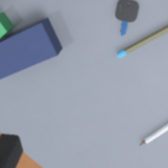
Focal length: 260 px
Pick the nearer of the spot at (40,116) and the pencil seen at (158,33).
The pencil seen at (158,33)
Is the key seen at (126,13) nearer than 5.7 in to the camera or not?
No
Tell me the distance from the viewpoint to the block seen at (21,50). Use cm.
30.3 cm
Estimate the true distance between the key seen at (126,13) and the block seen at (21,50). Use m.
0.133 m
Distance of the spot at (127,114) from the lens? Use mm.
353 mm
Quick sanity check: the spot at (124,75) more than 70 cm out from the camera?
No
